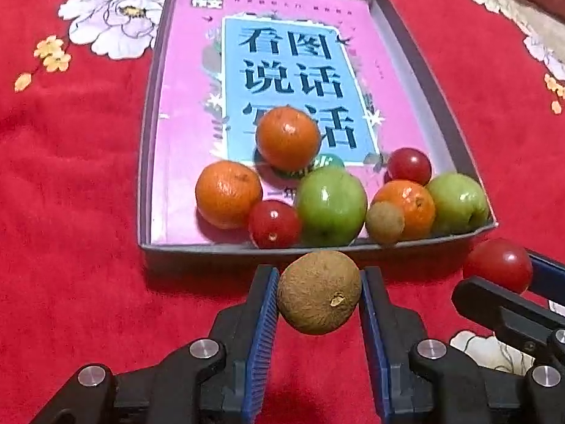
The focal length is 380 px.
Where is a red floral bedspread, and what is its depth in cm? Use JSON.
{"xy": [25, 223], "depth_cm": 17.7}
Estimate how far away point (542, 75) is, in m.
0.438
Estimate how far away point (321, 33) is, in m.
0.355
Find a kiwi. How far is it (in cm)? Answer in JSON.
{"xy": [318, 292], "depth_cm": 10.6}
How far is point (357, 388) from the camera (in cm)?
19.3
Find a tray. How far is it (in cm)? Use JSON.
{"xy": [250, 41], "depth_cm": 31.7}
